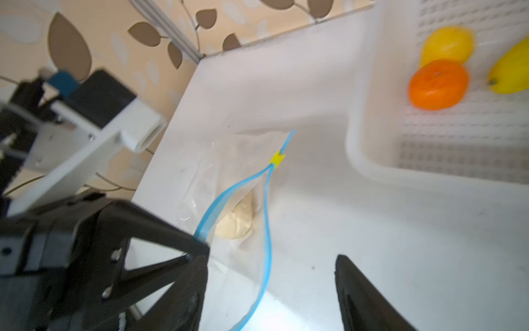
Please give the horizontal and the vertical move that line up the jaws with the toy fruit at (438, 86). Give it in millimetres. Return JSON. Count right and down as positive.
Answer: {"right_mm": 202, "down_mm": -62}
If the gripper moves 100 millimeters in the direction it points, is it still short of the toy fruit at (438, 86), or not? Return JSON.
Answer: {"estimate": true}
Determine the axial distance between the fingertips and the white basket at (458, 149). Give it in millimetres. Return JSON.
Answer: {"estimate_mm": 143}
